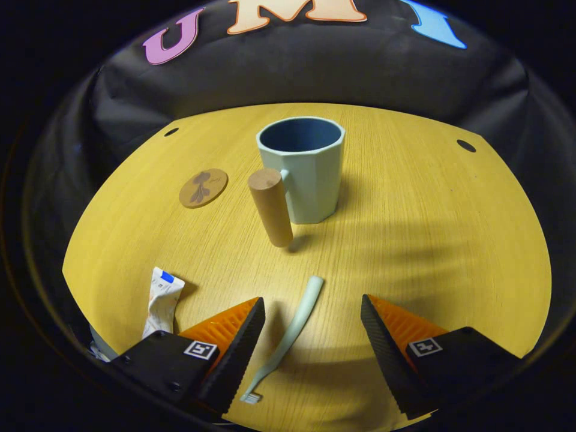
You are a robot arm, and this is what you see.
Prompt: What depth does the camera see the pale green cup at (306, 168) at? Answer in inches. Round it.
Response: The depth is 6 inches.

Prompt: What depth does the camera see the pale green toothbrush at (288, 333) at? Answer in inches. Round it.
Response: The depth is 5 inches.

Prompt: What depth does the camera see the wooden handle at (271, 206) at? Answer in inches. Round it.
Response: The depth is 5 inches.

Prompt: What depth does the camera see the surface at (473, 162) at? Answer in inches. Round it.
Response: The depth is 9 inches.

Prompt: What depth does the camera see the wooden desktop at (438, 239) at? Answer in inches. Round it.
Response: The depth is 7 inches.

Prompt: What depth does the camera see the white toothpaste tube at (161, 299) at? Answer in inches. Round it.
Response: The depth is 6 inches.

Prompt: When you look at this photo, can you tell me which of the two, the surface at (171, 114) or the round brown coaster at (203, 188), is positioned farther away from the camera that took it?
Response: The surface at (171, 114) is the more distant one.

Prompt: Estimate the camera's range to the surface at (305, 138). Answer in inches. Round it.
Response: 7 inches.

